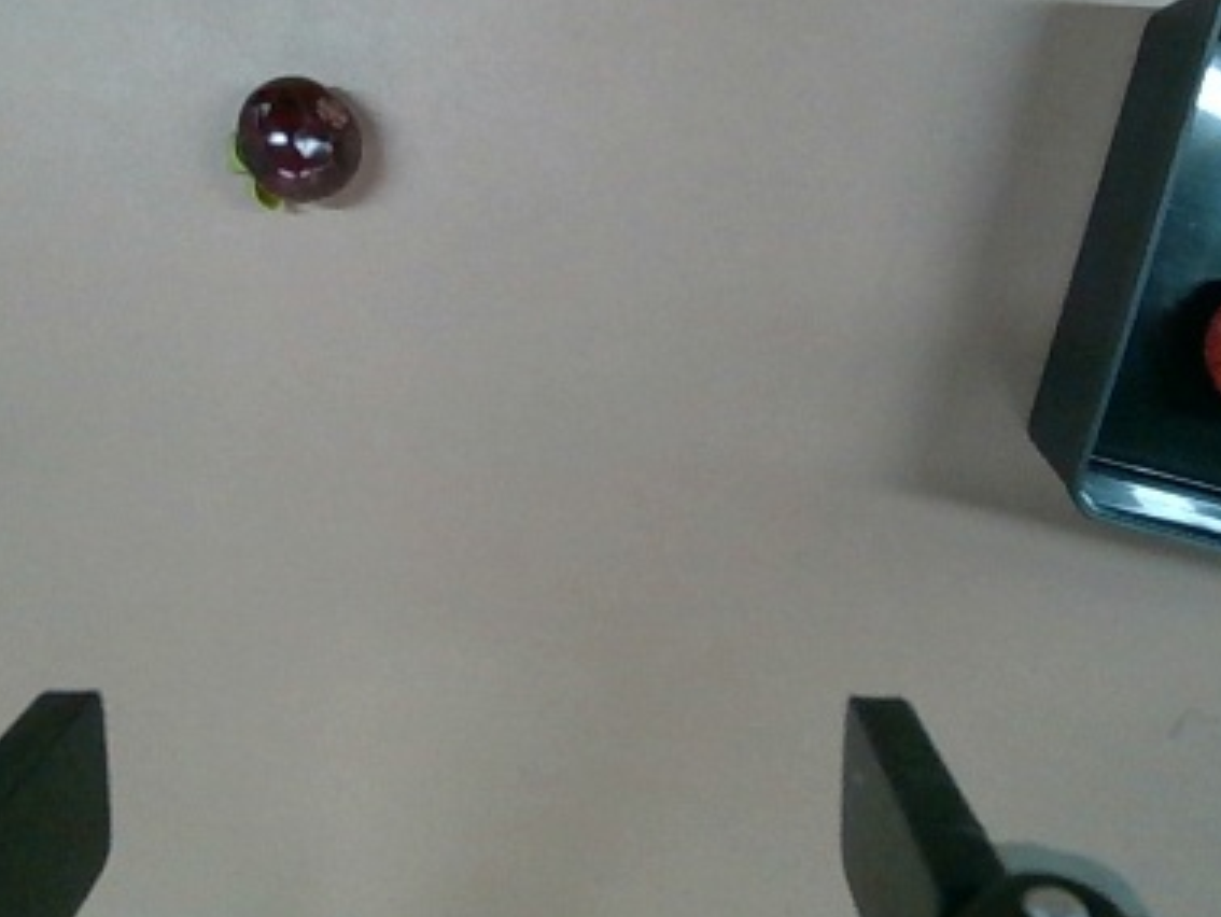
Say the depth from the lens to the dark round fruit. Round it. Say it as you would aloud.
Fifty-nine centimetres.
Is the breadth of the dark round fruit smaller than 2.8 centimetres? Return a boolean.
False
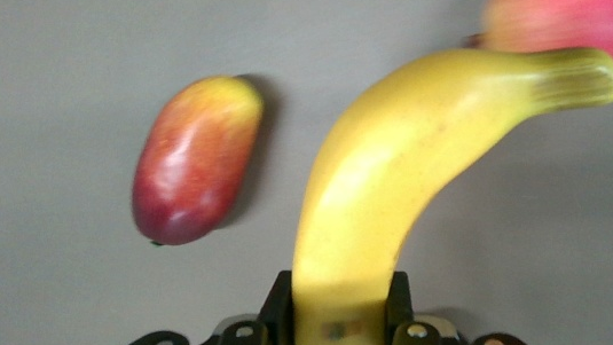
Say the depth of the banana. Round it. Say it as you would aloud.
Thirteen centimetres.
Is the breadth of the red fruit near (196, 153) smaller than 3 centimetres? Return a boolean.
False
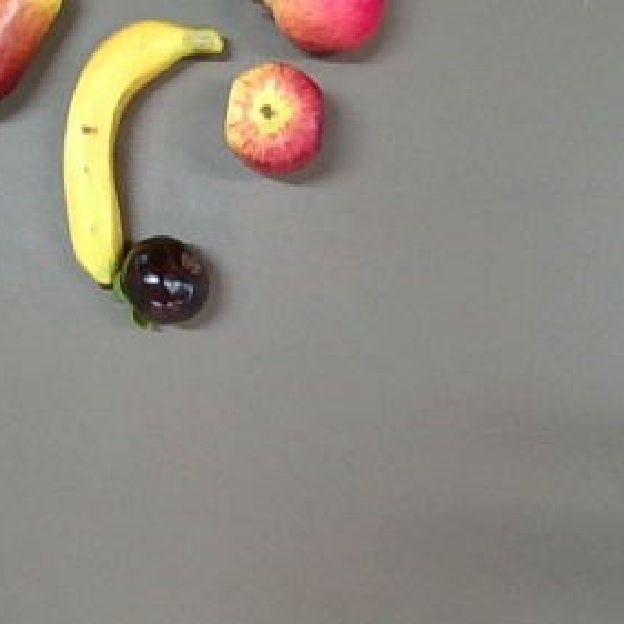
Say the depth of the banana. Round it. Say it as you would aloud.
Fifty-eight centimetres.
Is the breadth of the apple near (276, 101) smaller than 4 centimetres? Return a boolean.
False
